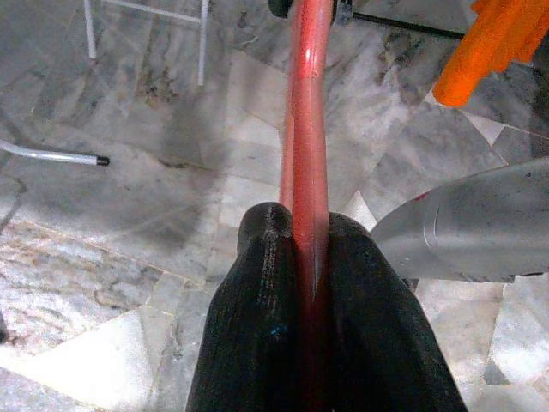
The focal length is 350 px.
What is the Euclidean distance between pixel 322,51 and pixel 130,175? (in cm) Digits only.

94.9

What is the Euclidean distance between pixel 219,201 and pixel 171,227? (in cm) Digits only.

13.7

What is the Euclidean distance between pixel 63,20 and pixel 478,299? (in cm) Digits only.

159.2

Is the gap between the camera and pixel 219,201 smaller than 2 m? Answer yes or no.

Yes.

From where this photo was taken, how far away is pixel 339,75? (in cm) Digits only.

117.1

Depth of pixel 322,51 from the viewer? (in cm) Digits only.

9.5

